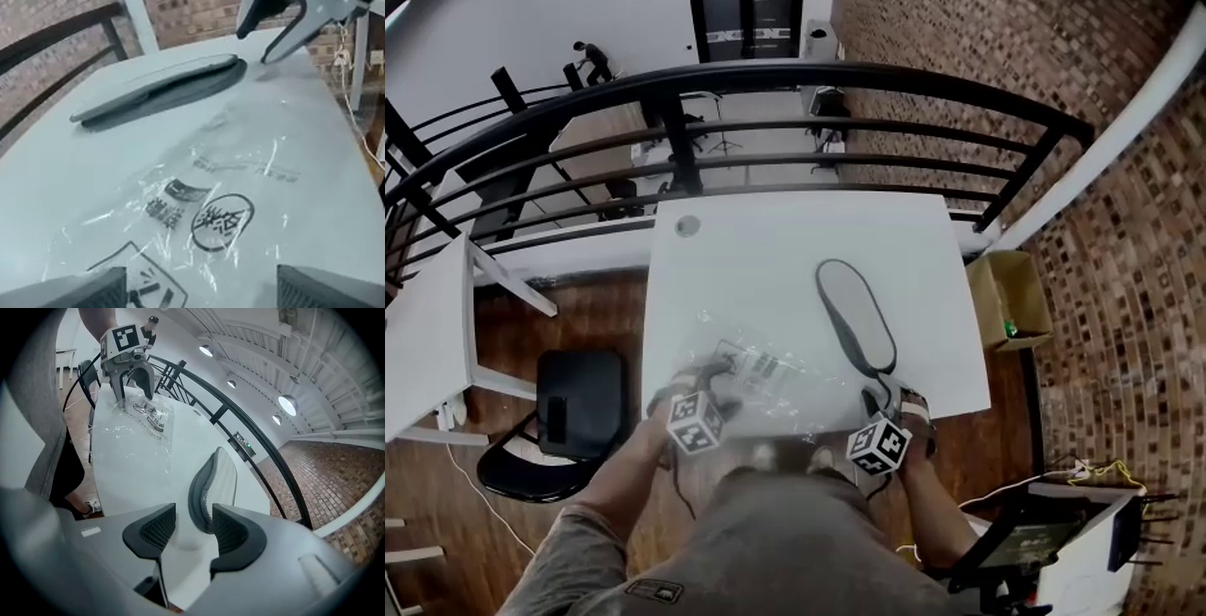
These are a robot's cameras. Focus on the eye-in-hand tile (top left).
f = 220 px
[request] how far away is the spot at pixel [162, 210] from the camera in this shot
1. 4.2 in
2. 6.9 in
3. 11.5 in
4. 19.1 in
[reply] 2.
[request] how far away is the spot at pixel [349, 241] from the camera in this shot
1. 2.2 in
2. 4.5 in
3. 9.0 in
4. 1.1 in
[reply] 2.
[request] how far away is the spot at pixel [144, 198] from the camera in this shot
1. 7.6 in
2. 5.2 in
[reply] 1.
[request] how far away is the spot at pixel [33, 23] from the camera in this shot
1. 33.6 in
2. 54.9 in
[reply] 2.
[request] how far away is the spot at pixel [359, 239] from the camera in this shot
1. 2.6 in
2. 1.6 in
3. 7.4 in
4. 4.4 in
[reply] 4.
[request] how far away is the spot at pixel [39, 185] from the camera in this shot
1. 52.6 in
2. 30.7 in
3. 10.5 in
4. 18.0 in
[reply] 3.
